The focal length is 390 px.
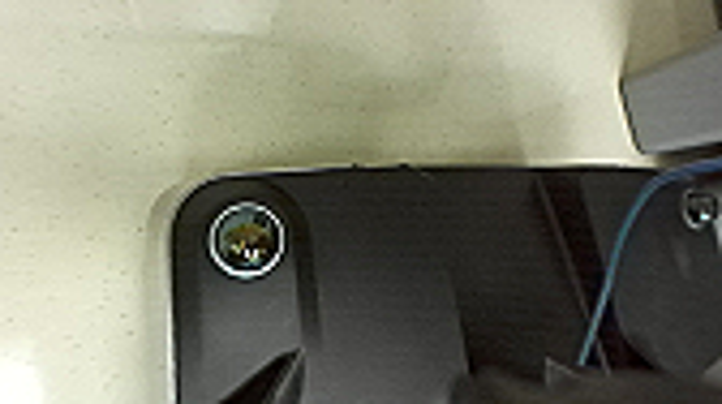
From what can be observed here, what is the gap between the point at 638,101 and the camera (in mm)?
894

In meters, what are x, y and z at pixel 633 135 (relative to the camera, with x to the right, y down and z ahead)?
(0.648, -0.159, 0.924)

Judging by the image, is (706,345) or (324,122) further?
(324,122)

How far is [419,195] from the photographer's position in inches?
13.82

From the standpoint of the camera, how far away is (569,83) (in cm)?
86.8

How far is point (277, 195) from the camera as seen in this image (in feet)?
0.984

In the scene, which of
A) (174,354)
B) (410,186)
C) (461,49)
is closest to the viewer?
(174,354)

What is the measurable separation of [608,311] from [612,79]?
2.412ft

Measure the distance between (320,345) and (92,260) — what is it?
1.216 ft

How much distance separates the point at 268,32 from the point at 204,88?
0.463 feet

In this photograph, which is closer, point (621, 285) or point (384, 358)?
point (384, 358)

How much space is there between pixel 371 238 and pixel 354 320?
0.067m

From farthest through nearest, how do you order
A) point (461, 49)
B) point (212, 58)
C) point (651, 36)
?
point (651, 36)
point (461, 49)
point (212, 58)

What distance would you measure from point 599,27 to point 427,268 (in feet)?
2.994

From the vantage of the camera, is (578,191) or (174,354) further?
(578,191)

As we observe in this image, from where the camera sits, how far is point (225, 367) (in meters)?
0.270

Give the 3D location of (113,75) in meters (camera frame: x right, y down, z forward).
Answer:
(-0.334, -0.172, 0.528)

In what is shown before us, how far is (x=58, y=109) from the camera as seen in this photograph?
19.69 inches

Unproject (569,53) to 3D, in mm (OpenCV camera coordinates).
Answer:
(470, -335, 878)

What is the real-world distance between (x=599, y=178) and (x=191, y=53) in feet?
1.862

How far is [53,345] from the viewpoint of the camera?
0.468m

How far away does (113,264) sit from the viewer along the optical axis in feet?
1.647

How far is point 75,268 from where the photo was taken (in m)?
0.487
